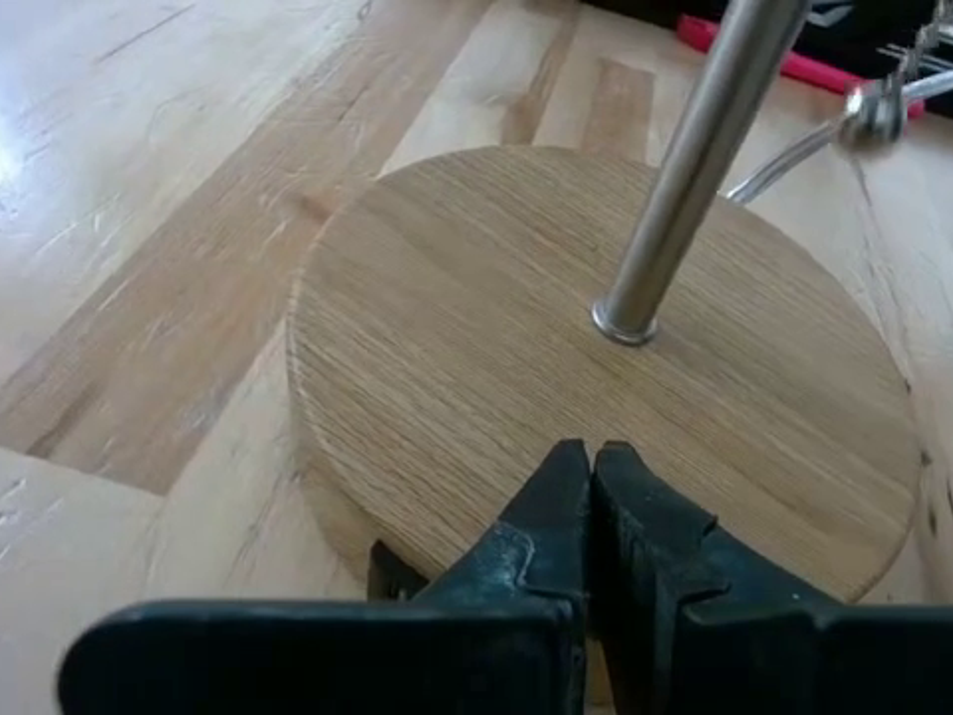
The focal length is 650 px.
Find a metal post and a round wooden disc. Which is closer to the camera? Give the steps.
Metal post: pixel (731, 112), depth ≈ 10.6 cm
Round wooden disc: pixel (453, 364), depth ≈ 13.3 cm
Comparison: 10.6 < 13.3
Closer: metal post
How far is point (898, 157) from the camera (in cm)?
26.9
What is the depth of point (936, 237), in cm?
23.5
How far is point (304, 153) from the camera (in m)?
0.19
